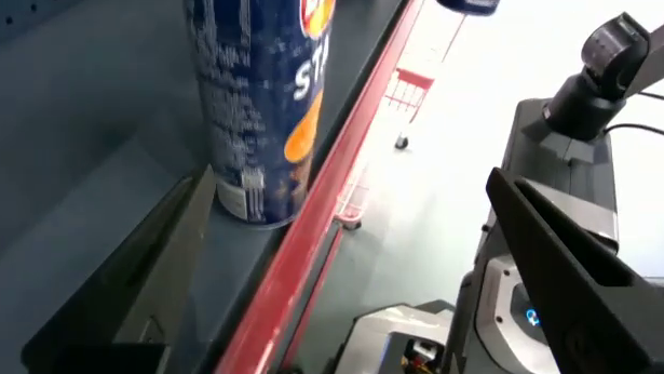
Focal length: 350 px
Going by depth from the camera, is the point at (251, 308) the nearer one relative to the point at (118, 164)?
Yep.
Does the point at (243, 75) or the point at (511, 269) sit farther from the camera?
The point at (511, 269).
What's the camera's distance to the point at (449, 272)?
Approx. 134.7 cm.
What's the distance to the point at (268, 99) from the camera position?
Approx. 16.2 cm.
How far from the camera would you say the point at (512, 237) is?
Approx. 11.5 cm.
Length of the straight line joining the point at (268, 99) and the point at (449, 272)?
Approx. 132.9 cm.
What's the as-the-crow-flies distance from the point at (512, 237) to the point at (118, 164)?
Approx. 26.4 cm.
